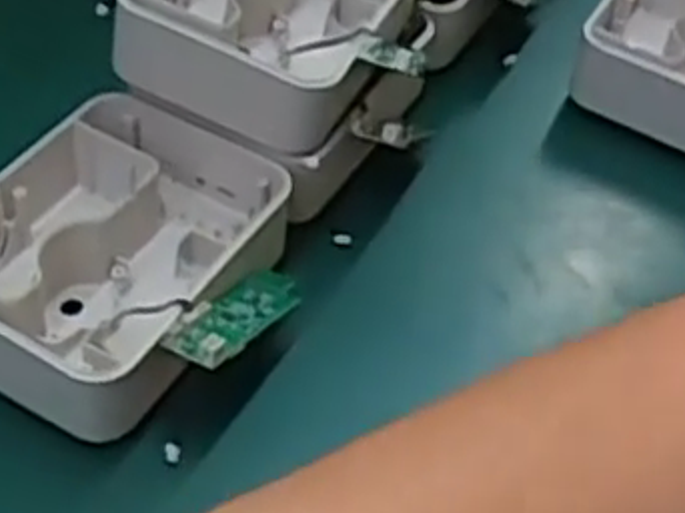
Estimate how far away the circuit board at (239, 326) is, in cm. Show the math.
Opposite edges: (184, 359), (286, 275)
True size ≈ 5.0 cm
Apparent size = √((286 - 184)² + (359 - 275)²) = 132 px
Focal length ≈ 1220 px
Depth = focal length · true size / apparent size = 1220 · 5.0 / 132 = 46.2 cm
